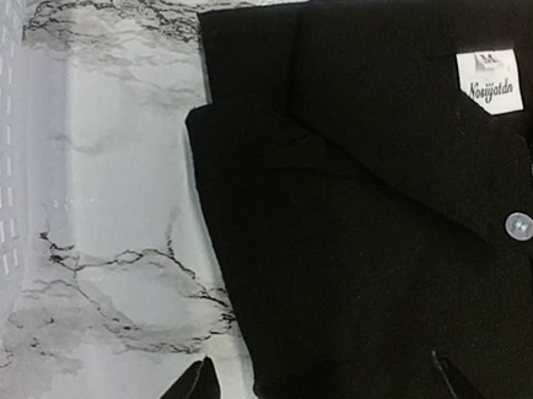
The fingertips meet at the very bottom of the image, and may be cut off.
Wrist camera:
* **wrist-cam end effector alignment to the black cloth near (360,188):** Right: 1.3 centimetres, then up: 2.3 centimetres.
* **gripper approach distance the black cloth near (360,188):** 6.0 centimetres.
